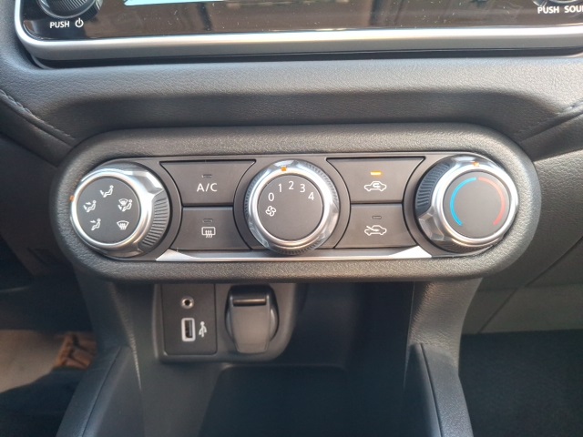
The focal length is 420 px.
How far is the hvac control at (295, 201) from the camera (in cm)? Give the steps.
Opposite edges: (71, 212), (519, 204)
True size ≈ 26.0 cm
Size in the image = √((519 − 71)² + (212 − 204)²) = 448 px
Distance = focal length × true size ÷ size in the image = 420 × 26.0 ÷ 448 = 24.4 cm
